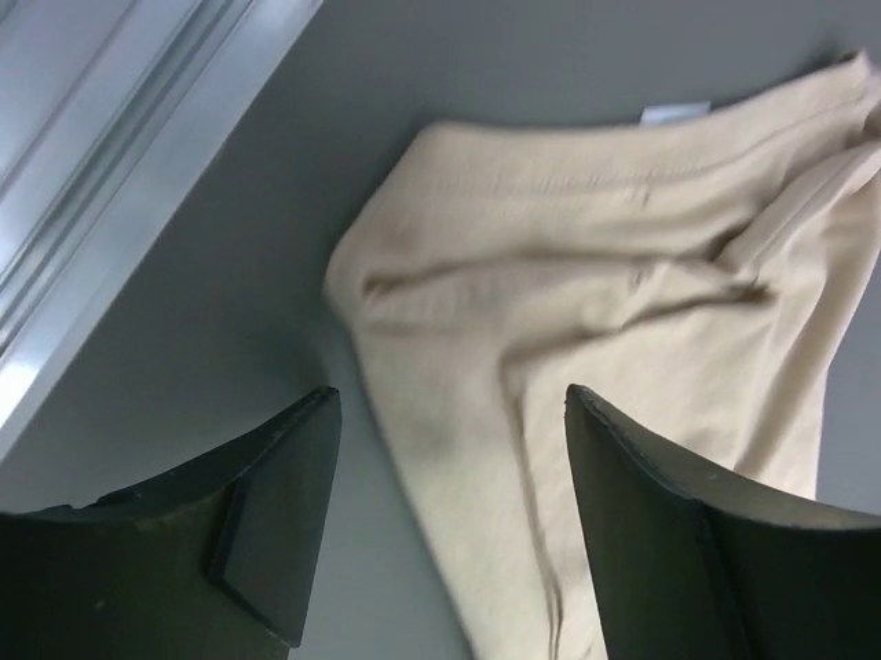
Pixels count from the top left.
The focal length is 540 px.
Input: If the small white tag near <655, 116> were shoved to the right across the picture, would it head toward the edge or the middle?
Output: the edge
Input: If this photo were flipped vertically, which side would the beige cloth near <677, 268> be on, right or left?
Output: right
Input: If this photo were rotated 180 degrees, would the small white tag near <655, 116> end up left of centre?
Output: yes
